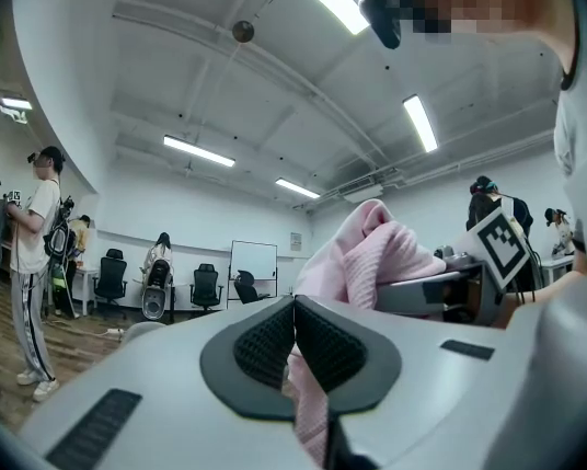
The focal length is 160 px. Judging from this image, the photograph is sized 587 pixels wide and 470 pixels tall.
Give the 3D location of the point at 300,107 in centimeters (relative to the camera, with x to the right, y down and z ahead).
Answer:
(9.6, -171.9, 186.9)

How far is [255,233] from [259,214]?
0.518 meters

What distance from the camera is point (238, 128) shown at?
233.2 centimetres

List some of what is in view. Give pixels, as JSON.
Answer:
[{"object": "pink strip", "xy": [311, 414]}]

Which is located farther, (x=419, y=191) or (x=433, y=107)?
(x=419, y=191)

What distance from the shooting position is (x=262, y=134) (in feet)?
8.141

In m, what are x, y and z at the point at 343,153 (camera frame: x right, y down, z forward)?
(0.993, -1.598, 2.964)

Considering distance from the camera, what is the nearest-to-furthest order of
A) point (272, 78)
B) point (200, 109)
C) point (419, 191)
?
1. point (272, 78)
2. point (200, 109)
3. point (419, 191)

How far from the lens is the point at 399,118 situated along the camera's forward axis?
2.058m

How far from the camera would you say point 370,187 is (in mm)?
3154

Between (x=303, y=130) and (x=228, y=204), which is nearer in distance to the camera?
(x=303, y=130)

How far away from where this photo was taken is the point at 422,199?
115.73 inches

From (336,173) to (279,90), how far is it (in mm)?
2285

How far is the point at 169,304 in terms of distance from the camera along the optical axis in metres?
2.631

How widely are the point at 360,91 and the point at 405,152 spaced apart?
1.781m

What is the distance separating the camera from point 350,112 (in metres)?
2.091

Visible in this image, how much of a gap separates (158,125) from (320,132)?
2.733 metres

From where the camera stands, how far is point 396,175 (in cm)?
277.0
